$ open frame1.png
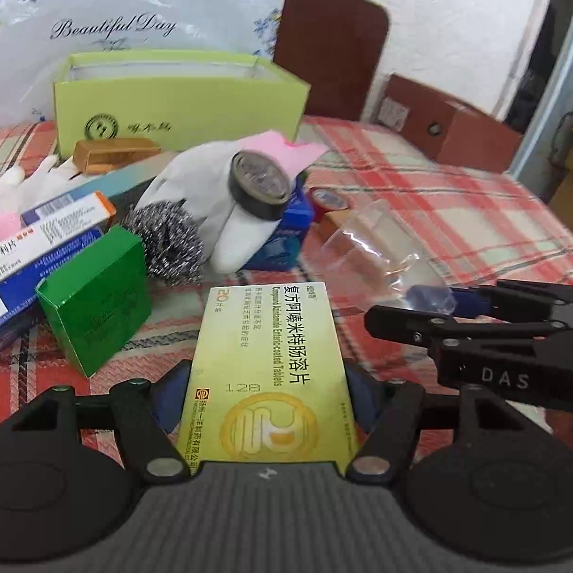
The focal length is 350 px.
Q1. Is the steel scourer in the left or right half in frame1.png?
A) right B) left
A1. B) left

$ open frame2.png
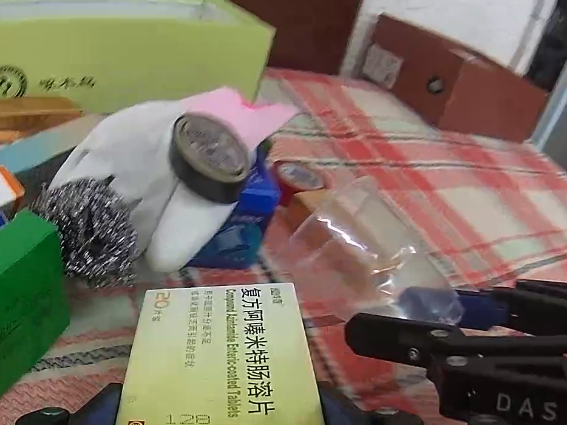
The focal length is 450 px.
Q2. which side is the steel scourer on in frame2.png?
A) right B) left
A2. B) left

